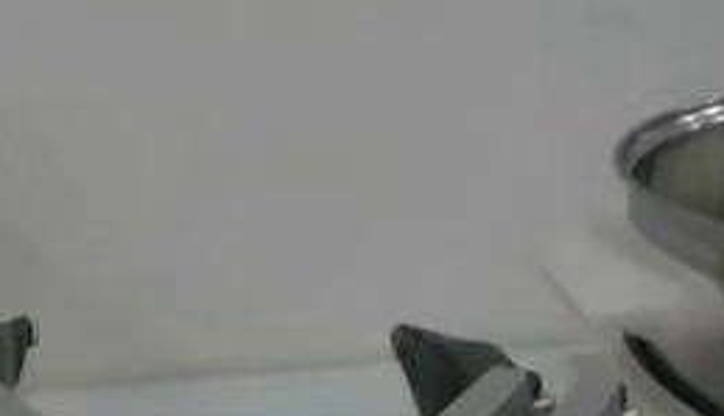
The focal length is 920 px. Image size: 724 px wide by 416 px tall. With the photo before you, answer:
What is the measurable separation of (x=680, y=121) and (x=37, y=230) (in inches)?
18.22

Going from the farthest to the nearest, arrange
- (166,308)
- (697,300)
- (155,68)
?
(166,308), (155,68), (697,300)

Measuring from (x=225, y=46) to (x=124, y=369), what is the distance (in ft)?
0.88

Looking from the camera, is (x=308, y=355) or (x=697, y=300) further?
(x=308, y=355)

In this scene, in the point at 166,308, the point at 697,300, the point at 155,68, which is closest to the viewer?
the point at 697,300

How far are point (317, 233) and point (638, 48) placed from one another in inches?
10.32

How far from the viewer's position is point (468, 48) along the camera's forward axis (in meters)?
0.68

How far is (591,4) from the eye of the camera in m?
0.67

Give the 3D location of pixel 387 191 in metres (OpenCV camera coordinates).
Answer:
(0.016, -0.013, 0.700)

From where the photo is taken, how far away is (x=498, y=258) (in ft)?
2.36

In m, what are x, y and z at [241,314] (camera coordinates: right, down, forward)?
(-0.095, 0.081, 0.719)

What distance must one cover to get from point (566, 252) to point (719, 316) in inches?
2.63

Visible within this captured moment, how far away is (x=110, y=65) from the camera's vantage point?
662mm

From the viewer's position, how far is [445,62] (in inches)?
26.70

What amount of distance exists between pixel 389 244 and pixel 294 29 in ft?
0.58

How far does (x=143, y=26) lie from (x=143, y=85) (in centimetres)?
4.4

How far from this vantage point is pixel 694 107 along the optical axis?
0.47m

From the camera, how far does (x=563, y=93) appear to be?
690 mm

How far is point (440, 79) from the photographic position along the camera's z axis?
68.1 cm

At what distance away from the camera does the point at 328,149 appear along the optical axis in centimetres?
68.9

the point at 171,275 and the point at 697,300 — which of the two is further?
the point at 171,275

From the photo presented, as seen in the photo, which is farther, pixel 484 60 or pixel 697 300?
pixel 484 60

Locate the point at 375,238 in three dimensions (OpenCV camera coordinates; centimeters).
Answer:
(0.7, 2.2, 70.9)
